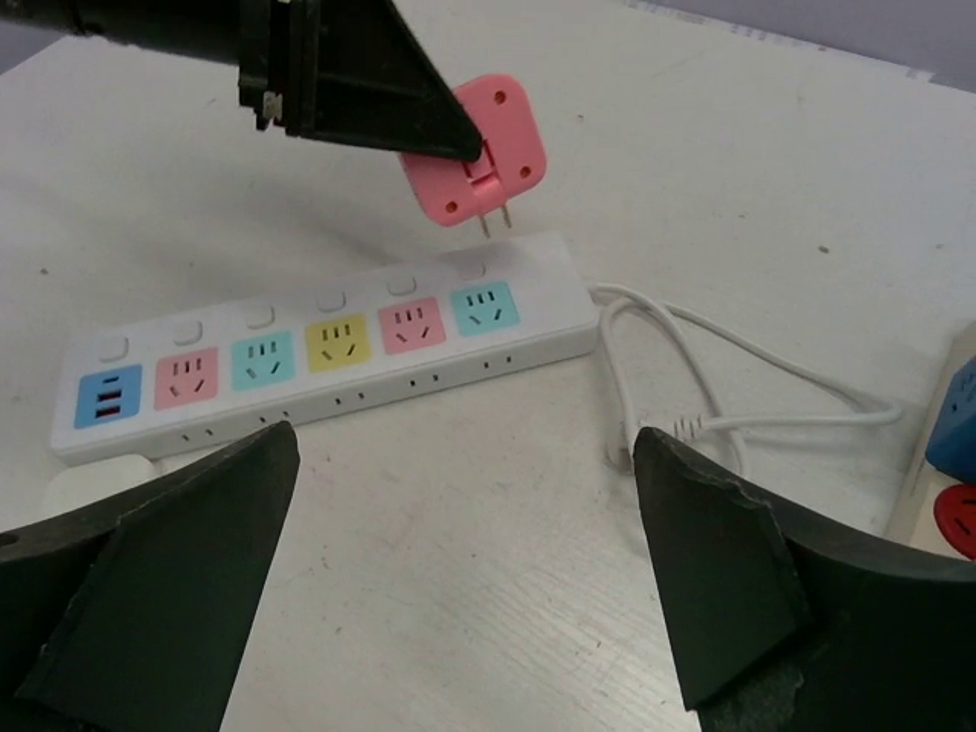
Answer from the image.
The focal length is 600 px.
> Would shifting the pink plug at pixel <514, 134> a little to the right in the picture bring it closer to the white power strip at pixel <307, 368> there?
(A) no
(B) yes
(A) no
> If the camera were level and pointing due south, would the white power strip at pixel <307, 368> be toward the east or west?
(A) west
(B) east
(B) east
